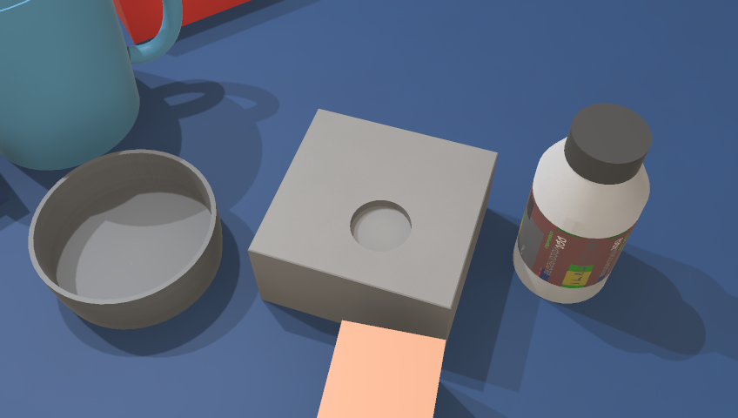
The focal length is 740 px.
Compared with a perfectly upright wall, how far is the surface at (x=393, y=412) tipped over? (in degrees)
90
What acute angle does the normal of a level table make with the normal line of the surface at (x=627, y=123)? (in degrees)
0
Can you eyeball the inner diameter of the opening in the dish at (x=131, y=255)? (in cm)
8.0
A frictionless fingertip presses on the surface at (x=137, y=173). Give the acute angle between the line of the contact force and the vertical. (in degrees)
86
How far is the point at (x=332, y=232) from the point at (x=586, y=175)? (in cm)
10.7
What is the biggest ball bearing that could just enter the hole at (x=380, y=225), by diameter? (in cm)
2.6
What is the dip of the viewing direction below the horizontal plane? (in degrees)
55
